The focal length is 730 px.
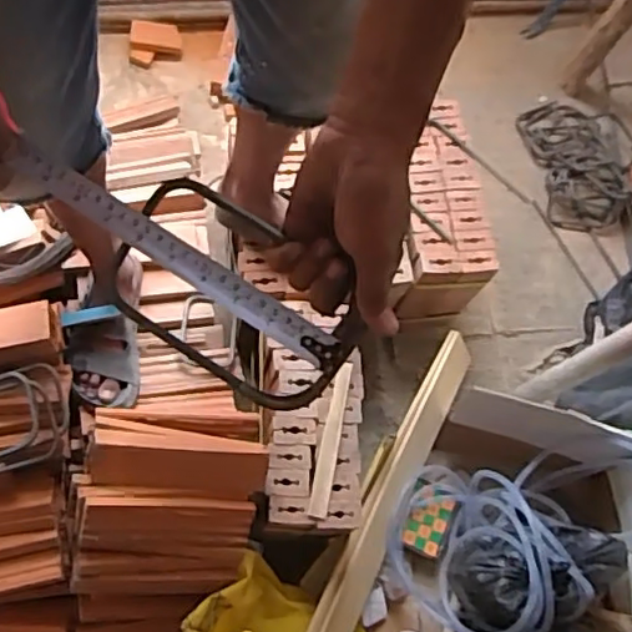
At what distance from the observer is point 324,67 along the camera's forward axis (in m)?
0.697

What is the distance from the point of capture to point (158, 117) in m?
1.487

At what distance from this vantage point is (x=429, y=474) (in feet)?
4.262

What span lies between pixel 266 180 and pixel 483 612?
0.713 metres

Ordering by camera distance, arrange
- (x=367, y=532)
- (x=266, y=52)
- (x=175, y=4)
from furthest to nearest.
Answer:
1. (x=175, y=4)
2. (x=367, y=532)
3. (x=266, y=52)

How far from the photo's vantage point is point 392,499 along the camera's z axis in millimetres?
1186

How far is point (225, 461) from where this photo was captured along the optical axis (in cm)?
99.9

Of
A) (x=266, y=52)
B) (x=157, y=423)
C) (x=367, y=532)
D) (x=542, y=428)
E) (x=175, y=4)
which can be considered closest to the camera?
(x=266, y=52)

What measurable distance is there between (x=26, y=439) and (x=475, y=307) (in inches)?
35.61

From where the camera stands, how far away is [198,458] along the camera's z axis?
3.253 feet

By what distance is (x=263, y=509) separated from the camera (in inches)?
40.50

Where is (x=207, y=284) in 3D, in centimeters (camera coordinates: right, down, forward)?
(-7.2, -2.0, 46.8)

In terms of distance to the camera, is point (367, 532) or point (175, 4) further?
point (175, 4)

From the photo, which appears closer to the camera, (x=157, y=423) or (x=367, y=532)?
(x=157, y=423)

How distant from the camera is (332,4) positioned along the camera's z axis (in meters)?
0.638

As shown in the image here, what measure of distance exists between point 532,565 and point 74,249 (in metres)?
0.779

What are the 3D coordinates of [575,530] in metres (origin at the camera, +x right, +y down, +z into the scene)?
(0.377, 0.322, 1.162)

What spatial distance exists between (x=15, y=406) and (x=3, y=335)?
0.096m

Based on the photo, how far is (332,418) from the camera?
1097 mm

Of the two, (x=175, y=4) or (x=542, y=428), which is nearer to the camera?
(x=542, y=428)

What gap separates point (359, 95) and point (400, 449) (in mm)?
848

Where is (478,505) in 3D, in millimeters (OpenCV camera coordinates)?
(253, 307, 1232)

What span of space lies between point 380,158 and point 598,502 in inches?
41.07
